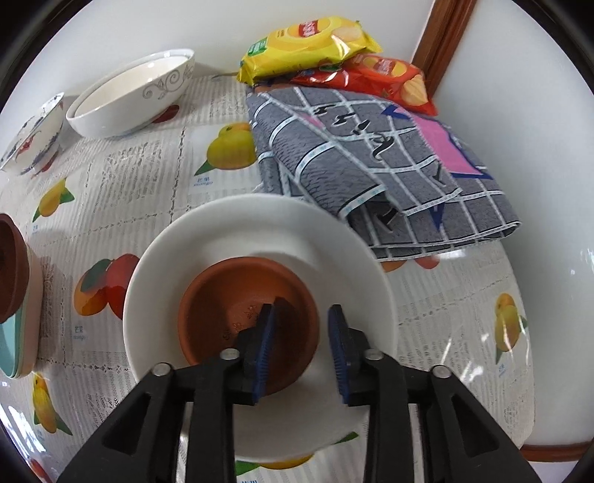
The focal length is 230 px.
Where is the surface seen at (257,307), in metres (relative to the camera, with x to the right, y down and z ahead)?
(-0.024, 0.029, 0.119)

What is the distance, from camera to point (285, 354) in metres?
0.10

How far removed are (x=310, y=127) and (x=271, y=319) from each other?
118 mm

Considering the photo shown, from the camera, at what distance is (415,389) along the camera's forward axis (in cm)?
6.2

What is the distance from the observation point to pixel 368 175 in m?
0.11

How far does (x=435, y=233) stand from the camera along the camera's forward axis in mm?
170

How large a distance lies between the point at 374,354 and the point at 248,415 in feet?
0.22

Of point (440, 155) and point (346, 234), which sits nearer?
point (346, 234)

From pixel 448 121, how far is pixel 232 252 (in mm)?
492

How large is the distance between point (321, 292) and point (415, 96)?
0.28 m

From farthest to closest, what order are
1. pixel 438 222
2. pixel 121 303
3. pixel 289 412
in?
pixel 438 222
pixel 121 303
pixel 289 412

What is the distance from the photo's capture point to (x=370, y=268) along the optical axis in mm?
105

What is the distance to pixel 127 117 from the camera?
0.16m

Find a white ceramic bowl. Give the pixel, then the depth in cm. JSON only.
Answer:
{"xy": [256, 238], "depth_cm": 11.7}

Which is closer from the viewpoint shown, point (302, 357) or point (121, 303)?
point (302, 357)

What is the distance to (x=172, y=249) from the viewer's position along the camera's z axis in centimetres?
9.6

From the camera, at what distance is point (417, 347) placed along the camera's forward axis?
0.478 feet

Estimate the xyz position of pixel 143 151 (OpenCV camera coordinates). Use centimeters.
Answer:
(-16.9, -11.0, 18.4)
